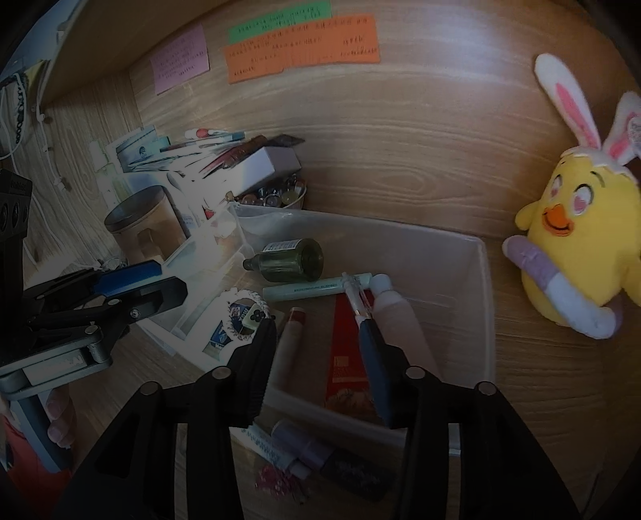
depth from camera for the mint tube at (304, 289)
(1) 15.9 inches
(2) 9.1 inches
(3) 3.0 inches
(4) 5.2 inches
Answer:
(2)
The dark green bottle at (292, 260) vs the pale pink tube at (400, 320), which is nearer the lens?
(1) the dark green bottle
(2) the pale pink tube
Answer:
(2)
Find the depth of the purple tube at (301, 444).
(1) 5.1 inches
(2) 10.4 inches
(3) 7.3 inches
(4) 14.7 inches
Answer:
(1)
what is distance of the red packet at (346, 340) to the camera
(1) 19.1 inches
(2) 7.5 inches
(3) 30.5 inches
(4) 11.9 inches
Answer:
(2)
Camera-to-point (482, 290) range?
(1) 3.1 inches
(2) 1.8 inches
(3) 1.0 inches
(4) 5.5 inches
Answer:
(4)
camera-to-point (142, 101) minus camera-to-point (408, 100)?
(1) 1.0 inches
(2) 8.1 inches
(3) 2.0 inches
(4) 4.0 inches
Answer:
(4)
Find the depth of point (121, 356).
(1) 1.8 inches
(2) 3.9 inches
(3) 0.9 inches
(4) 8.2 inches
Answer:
(4)
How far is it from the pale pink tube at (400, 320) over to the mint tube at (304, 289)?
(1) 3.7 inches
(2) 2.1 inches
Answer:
(1)
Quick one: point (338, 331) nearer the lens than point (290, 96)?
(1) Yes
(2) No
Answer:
(1)
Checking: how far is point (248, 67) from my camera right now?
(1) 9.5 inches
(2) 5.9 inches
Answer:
(1)
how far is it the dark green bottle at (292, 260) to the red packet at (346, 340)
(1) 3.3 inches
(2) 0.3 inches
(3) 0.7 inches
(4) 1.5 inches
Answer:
(1)
